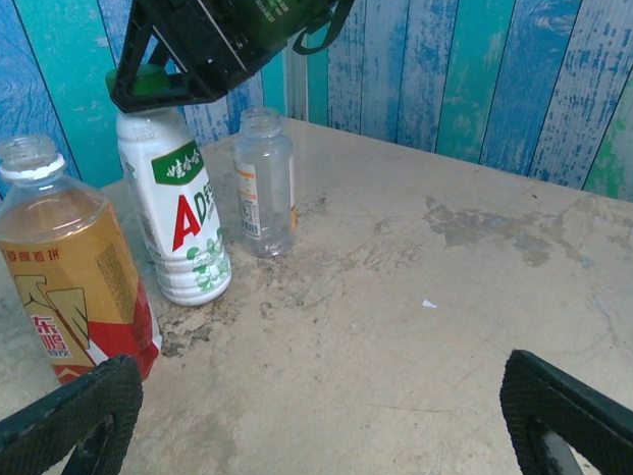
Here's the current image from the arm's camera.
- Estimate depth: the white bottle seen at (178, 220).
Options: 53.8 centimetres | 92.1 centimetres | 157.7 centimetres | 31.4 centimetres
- 31.4 centimetres
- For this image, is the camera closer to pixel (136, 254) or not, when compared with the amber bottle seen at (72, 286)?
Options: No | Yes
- No
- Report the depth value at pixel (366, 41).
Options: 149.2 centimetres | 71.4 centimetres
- 71.4 centimetres
